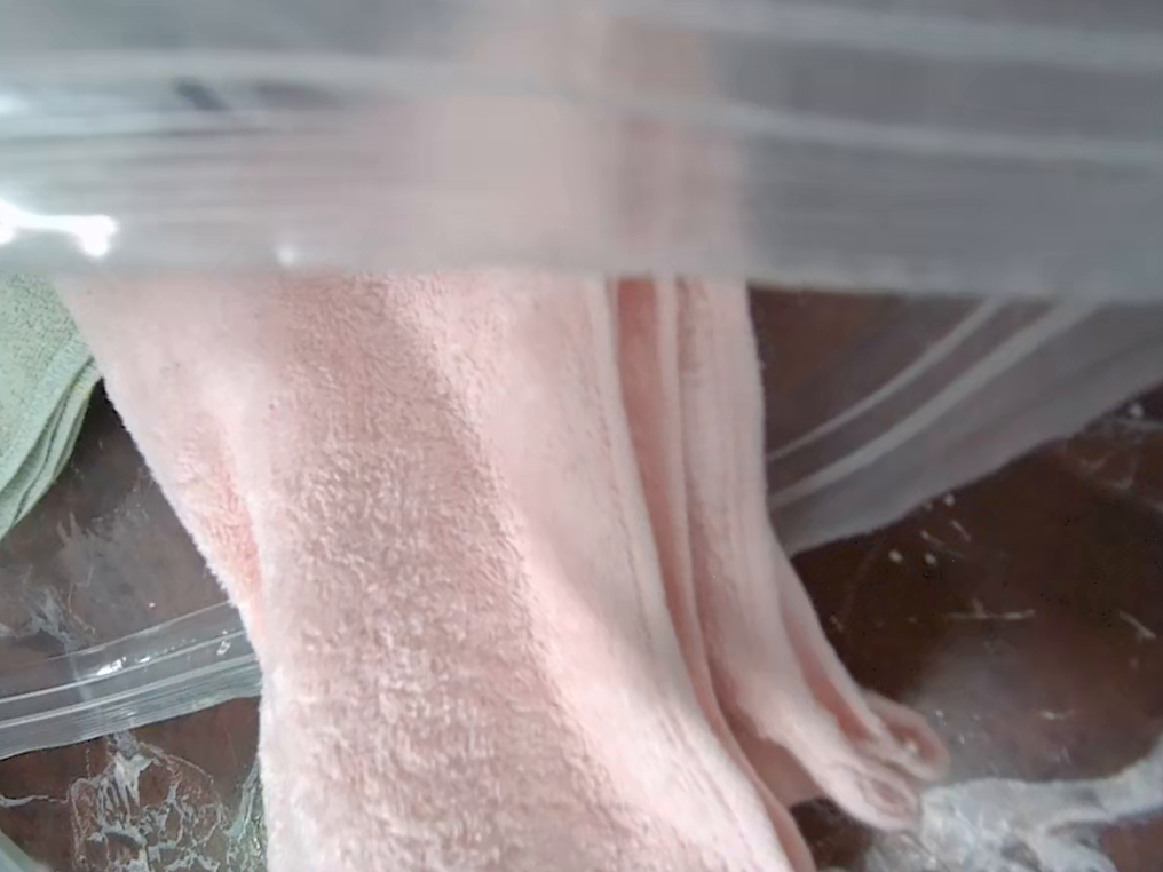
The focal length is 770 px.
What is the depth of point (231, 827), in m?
0.26
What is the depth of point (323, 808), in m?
0.14
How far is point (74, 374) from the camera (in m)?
0.23
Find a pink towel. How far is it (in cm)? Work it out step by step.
Position in the image: (459, 464)
Edges: (260, 765), (797, 583)
Span in the image = √((797 − 260)² + (765 − 583)²) = 567 px
Actual span ≈ 10.5 cm
Distance from the camera = focal length × actual span ÷ span in the image = 770 × 10.5 ÷ 567 = 14.3 cm
